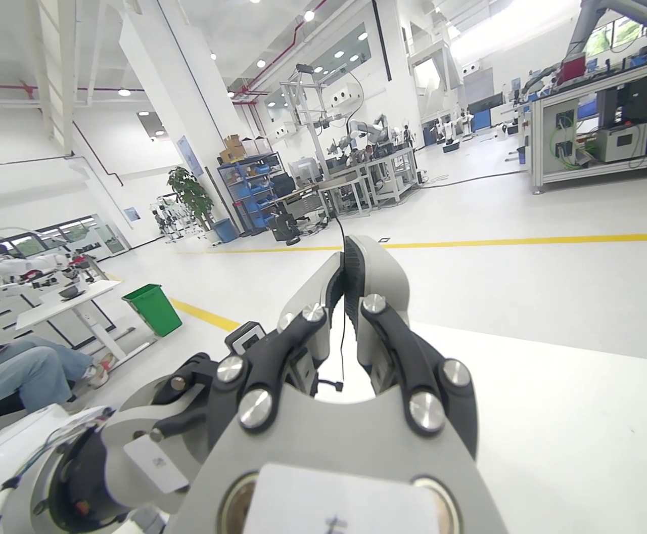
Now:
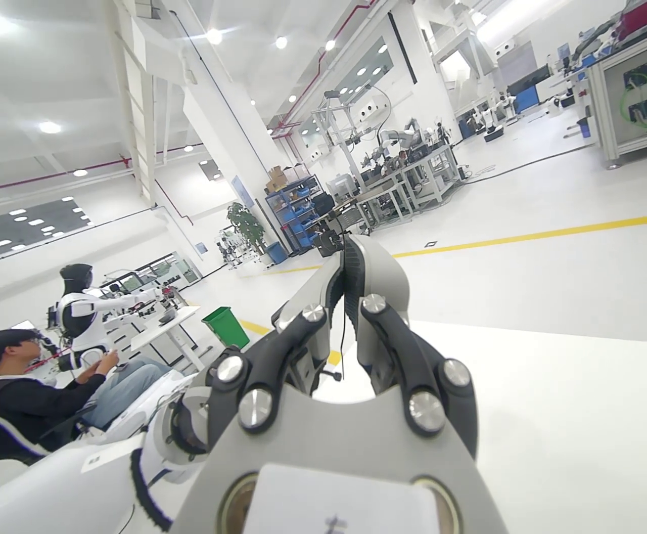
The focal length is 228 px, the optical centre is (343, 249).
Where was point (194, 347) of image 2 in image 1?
[110, 327]
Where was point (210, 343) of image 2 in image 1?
[132, 324]
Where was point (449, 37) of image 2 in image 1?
[426, 43]
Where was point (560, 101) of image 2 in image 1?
[507, 128]
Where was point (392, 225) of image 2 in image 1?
[351, 217]
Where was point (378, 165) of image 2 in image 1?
[344, 154]
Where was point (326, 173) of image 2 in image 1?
[290, 153]
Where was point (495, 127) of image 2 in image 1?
[453, 140]
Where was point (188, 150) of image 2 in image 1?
[124, 94]
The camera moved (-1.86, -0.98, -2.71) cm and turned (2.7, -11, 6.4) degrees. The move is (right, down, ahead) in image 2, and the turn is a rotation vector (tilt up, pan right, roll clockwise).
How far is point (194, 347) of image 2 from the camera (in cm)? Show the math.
Match in image 1: (110, 327)
Lens distortion: small
With the camera's turn undone = (110, 327) rotated by (-2.7, 11, -6.4) degrees = (191, 347)
Parallax in x = 191 - 194 = -3 px, too small to triangulate
Estimated depth ≈ 294.7 cm
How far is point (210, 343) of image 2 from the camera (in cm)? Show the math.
Match in image 1: (132, 324)
Lens distortion: small
With the camera's turn undone = (132, 324) rotated by (-2.7, 11, -6.4) degrees = (207, 343)
Parallax in x = 207 - 210 = -3 px, too small to triangulate
Estimated depth ≈ 286.2 cm
